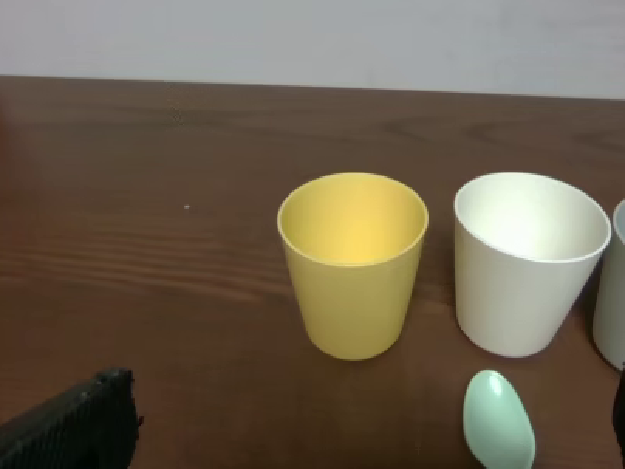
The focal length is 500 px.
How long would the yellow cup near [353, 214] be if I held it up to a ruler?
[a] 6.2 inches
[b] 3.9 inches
[b]
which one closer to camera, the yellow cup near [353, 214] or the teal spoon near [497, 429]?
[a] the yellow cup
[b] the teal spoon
[b]
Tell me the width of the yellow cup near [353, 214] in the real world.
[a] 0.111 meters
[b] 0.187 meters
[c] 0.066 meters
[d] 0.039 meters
[c]
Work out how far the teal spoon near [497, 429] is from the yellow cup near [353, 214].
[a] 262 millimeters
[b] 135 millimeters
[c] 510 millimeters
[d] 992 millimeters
[b]
